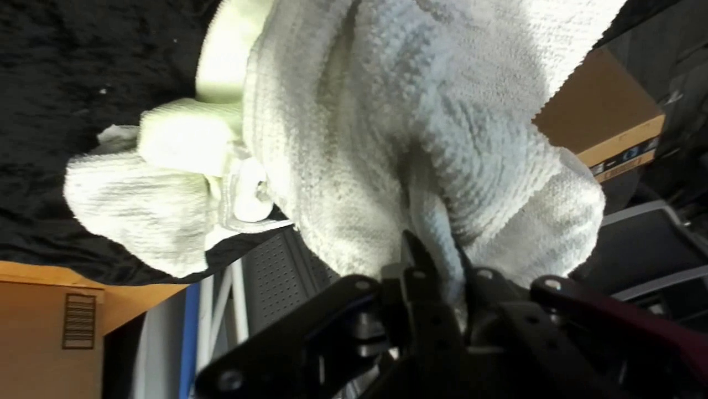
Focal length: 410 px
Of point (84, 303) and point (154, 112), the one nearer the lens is point (154, 112).
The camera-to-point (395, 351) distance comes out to 0.134 meters.
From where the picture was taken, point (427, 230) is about 0.139 meters away.
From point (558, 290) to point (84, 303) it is 0.624 meters.
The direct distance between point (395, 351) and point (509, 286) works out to 0.042 meters.
